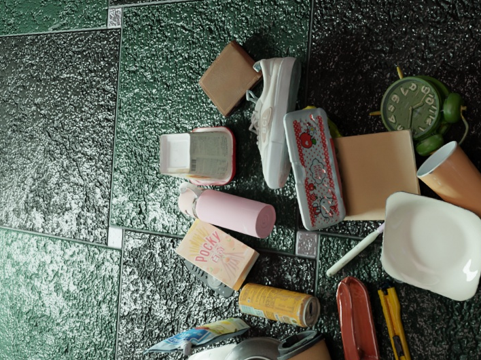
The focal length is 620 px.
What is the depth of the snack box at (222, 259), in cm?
121.8
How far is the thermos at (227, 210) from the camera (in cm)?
119.6
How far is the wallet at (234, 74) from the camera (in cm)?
122.6
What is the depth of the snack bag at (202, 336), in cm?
114.7
